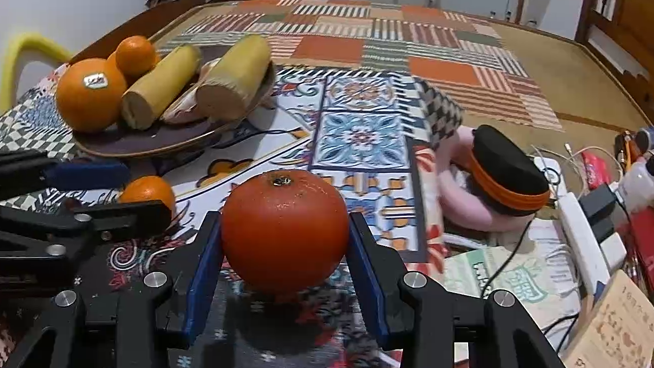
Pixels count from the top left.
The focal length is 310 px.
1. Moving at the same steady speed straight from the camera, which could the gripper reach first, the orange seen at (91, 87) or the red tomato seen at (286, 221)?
the red tomato
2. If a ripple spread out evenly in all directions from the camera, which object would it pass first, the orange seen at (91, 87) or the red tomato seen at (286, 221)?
the red tomato
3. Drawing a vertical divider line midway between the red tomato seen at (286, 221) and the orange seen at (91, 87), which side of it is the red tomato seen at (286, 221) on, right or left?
right
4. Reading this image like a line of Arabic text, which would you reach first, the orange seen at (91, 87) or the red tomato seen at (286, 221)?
the red tomato
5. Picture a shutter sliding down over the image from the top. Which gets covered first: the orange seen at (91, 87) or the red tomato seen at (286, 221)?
the orange
